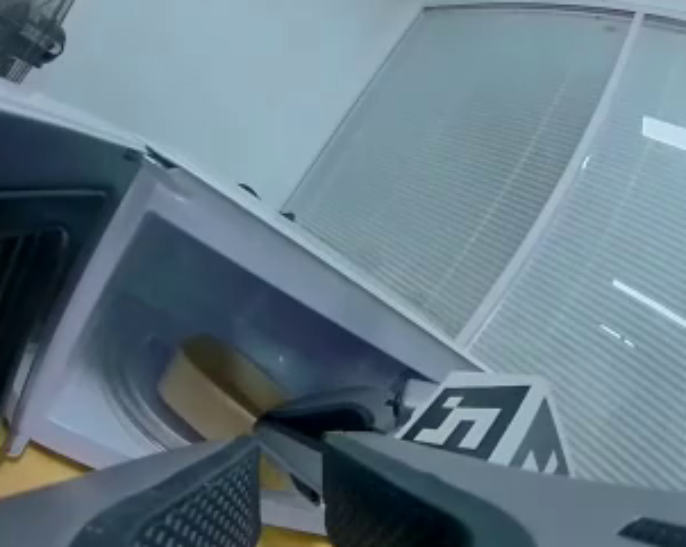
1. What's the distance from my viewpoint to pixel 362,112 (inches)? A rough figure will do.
63
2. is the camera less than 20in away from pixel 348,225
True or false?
false
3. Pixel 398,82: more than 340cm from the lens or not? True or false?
false
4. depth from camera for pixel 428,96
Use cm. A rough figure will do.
139
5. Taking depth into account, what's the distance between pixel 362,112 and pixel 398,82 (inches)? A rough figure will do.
9
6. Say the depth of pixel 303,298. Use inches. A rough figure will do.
9
